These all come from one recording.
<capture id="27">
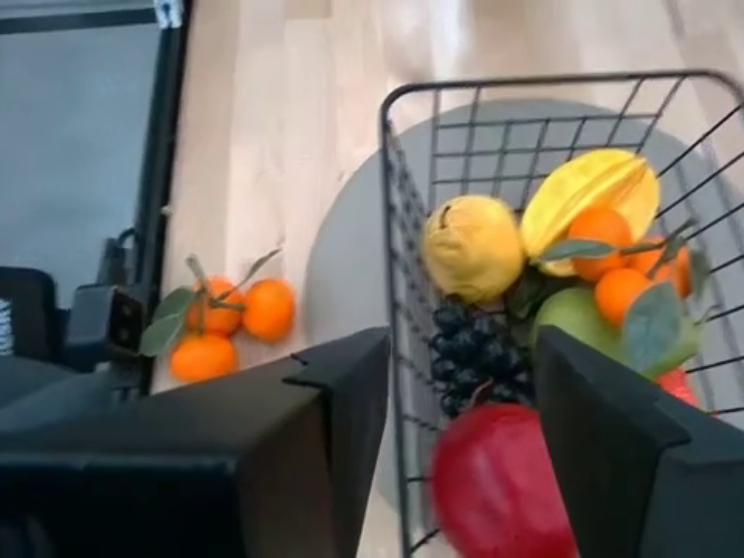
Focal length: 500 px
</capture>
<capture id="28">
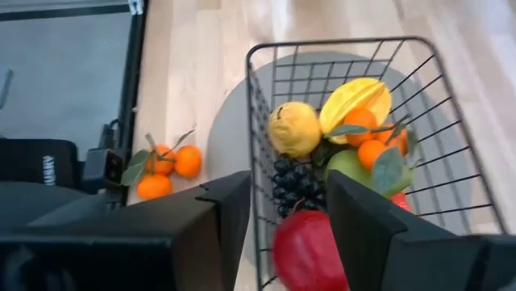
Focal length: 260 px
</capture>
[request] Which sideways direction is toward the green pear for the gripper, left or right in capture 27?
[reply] Right.
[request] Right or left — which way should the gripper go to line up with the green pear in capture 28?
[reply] Right.
